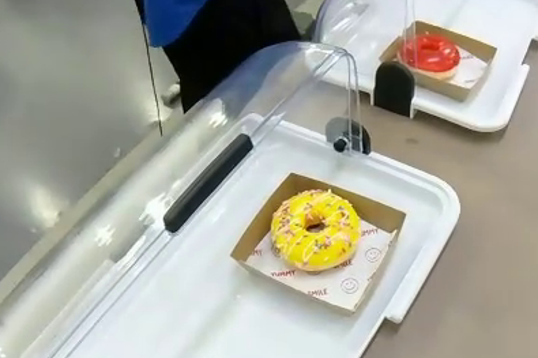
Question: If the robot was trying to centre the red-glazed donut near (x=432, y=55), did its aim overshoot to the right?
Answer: no

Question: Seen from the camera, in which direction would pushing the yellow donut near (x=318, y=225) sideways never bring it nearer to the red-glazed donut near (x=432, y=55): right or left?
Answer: left

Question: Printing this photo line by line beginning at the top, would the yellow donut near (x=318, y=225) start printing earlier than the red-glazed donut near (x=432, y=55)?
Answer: no

